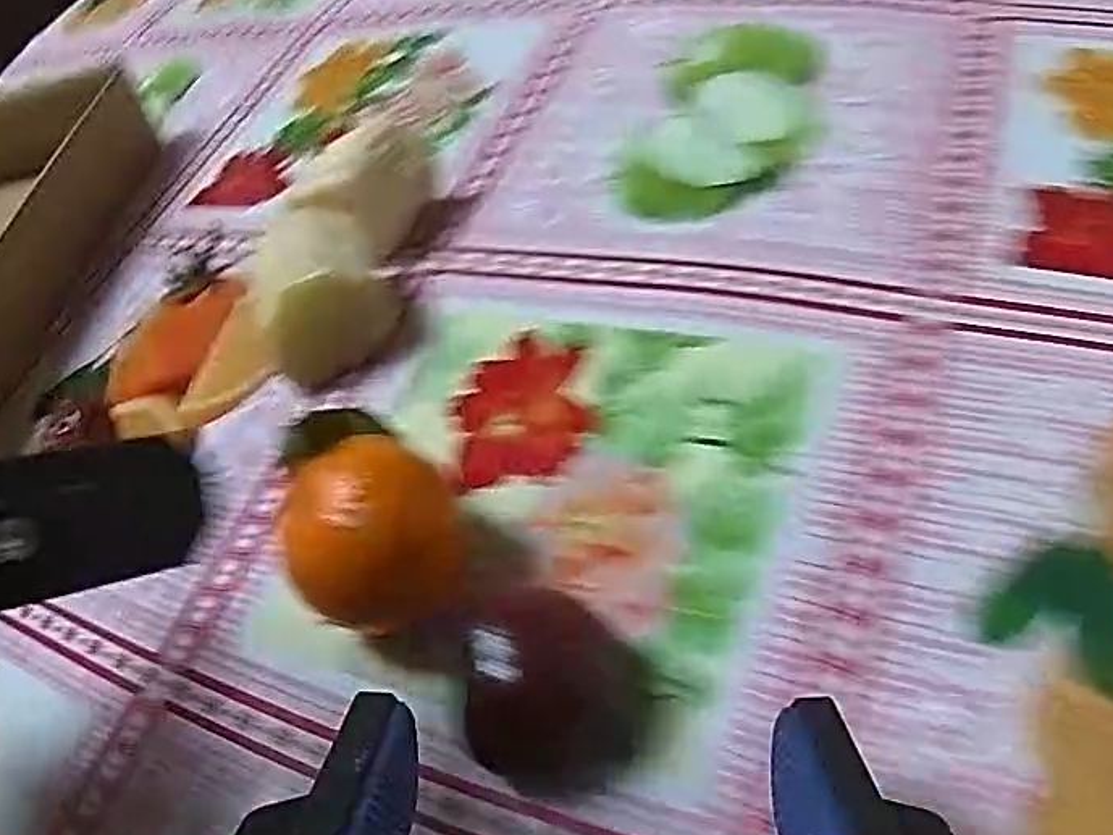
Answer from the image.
Operator: which direction does the orange near (x=369, y=528) have to move sideways to be centered in the pic?
Robot: Right
Operator: Is the width of the orange near (x=369, y=528) greater than 0.66 inches? Answer yes or no.
Robot: Yes
